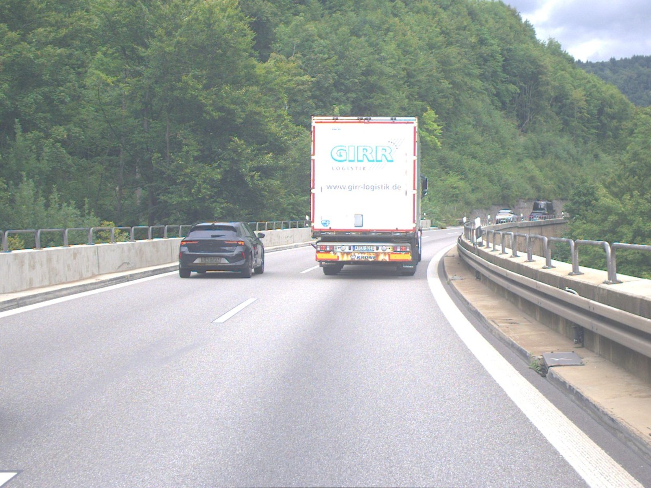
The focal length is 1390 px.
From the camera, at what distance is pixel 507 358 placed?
15315 millimetres

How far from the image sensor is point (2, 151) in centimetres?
6370

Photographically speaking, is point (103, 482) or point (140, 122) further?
point (140, 122)

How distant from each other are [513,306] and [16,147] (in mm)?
46610

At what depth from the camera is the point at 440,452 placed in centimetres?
920

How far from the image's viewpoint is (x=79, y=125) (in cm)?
6437

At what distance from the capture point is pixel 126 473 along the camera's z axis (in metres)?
8.43

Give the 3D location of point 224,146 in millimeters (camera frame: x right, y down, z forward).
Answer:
(-5268, -5063, 72700)

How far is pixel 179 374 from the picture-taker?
13.6 m

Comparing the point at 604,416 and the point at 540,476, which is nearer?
the point at 540,476

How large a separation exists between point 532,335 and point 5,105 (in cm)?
4787

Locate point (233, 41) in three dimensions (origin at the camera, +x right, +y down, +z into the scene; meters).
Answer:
(-4.76, -10.46, 72.32)

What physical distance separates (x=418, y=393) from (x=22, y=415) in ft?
11.6

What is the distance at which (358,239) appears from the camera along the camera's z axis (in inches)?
1342

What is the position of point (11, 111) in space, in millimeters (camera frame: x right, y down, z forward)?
(-14241, -5980, 63248)

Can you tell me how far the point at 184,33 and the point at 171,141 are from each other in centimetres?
776

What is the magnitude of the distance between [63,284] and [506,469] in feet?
68.4

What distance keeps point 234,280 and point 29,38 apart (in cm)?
3354

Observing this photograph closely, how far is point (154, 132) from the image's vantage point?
77.0m

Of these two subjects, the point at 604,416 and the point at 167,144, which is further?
the point at 167,144

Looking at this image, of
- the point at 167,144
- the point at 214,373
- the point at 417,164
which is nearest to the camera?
the point at 214,373

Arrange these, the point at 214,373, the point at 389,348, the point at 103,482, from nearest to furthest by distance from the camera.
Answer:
1. the point at 103,482
2. the point at 214,373
3. the point at 389,348

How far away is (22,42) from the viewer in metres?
62.2
